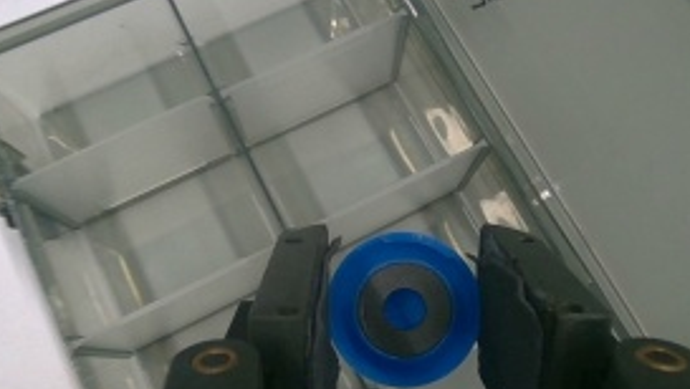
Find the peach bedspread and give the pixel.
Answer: Not in the image.
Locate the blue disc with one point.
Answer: column 403, row 309
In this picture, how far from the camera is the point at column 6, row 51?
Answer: 6.7in.
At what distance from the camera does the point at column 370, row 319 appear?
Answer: 3.4in.
